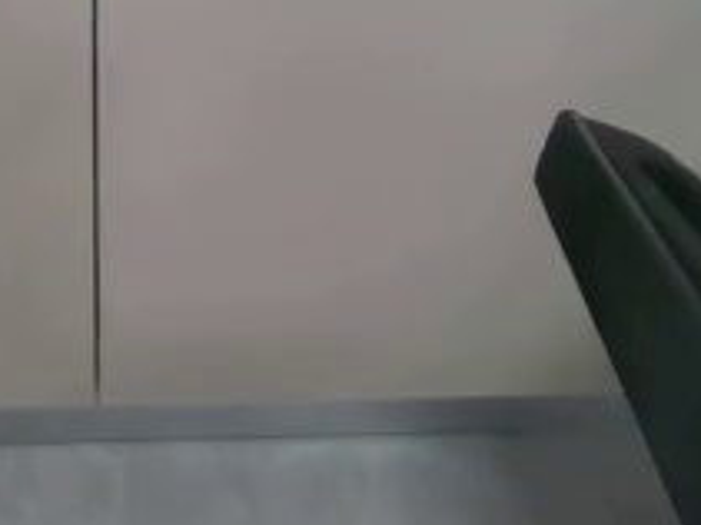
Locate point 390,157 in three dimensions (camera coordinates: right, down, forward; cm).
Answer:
(1.9, -5.9, 63.5)

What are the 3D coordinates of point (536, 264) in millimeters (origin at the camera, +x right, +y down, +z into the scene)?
(109, 1, 716)

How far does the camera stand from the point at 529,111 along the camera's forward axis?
2.069 feet

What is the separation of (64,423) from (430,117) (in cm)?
38.3

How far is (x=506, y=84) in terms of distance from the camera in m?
0.61

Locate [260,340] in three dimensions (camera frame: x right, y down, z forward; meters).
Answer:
(-0.062, 0.052, 0.722)

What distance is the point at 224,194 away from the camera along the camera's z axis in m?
0.63

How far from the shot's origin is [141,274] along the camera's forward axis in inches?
26.00

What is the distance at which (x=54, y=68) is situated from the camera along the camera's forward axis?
0.54m

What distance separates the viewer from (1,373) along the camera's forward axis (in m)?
0.69

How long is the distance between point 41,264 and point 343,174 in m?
0.19

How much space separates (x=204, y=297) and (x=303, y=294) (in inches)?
2.50

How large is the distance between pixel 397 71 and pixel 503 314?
0.703 feet

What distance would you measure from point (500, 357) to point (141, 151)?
1.001 feet

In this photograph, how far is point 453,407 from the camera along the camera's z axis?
0.89m

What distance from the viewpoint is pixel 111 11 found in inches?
20.82

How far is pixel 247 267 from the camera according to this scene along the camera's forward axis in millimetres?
674
